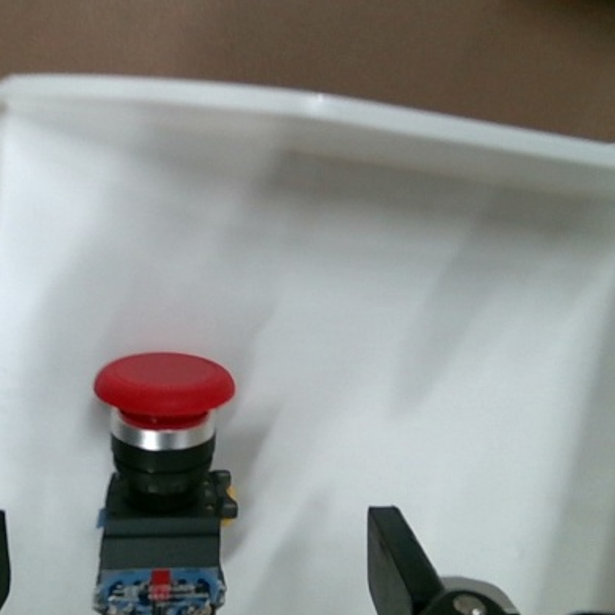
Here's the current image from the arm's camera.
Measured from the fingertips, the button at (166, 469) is 1.5 cm away.
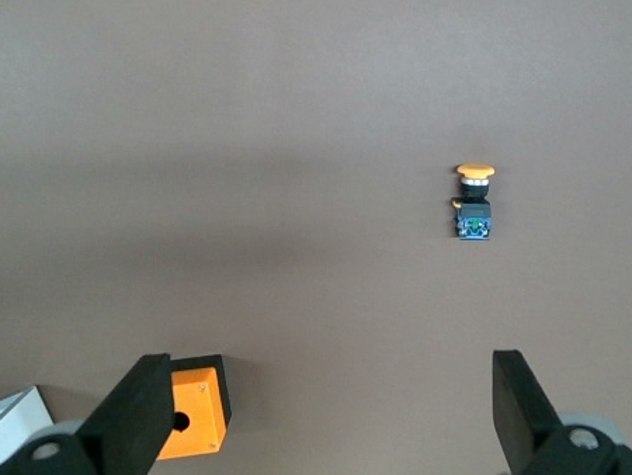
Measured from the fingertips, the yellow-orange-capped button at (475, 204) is 42.4 cm away.
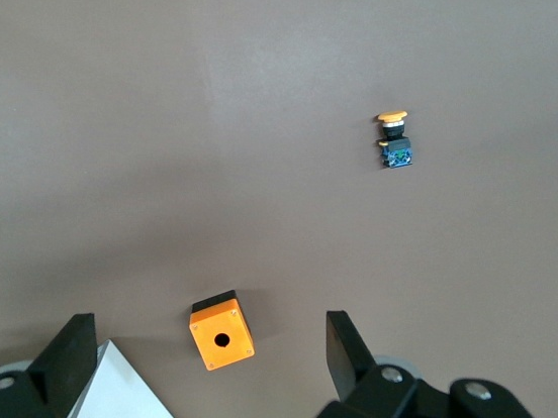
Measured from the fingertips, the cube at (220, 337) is 43.4 cm away.
